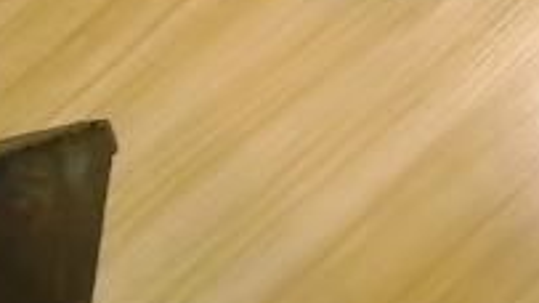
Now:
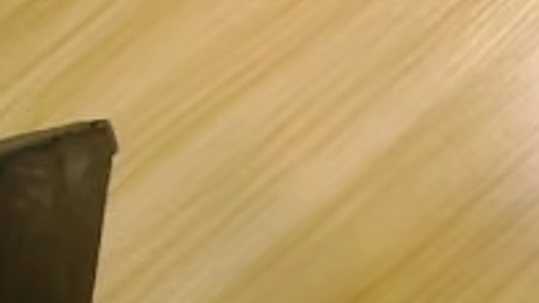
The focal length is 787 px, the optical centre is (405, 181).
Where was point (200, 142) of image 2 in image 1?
[219, 176]
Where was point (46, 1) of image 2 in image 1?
[74, 46]
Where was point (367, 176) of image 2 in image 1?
[376, 206]
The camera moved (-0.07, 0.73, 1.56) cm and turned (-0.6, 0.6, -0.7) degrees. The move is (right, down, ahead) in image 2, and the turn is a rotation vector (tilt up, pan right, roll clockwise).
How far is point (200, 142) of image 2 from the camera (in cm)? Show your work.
In image 1: (219, 176)
Lens distortion: small
Without the rotation = (219, 176) rotated by (0.6, -0.6, 0.7) degrees = (210, 165)
Disparity in y = 165 - 142 = 23 px
Pixels from centre = 165 - 181 = -16 px
Depth = (focal length · move down - pixels from centre · move ahead) / disparity = (787 · 0.73 - (-16) · 1.56) / 23 = (574.51 - (-24.96)) / 23 = 599.47 / 23 = 26.1 cm
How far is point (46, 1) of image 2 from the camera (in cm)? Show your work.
In image 1: (74, 46)
Lens distortion: small
Without the rotation = (74, 46) rotated by (0.6, -0.6, 0.7) degrees = (65, 33)
Disparity in y = 33 - 1 = 32 px
Pixels from centre = 33 - 181 = -148 px
Depth = (focal length · move down - pixels from centre · move ahead) / disparity = (787 · 0.73 - (-148) · 1.56) / 32 = (574.51 - (-230.88)) / 32 = 805.39 / 32 = 25.2 cm
